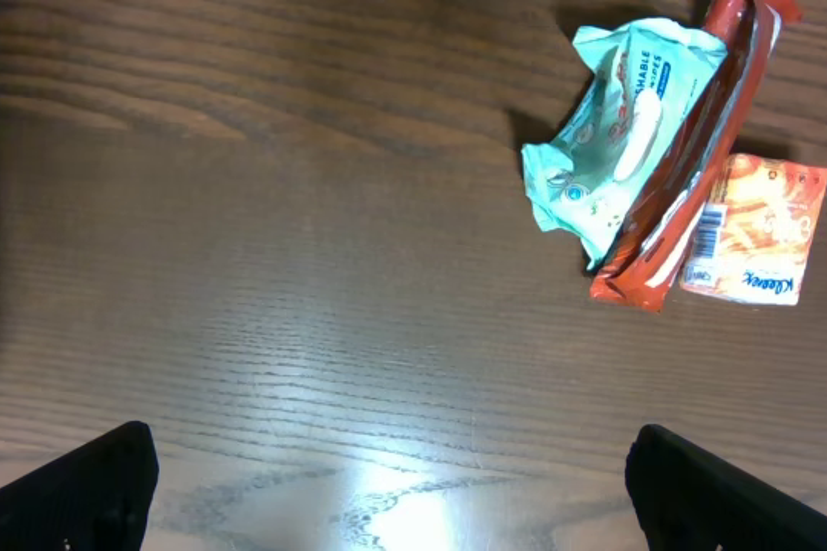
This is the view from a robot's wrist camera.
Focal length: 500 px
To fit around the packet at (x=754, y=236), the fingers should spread 5.6 cm.
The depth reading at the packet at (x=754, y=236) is 25.1 cm.
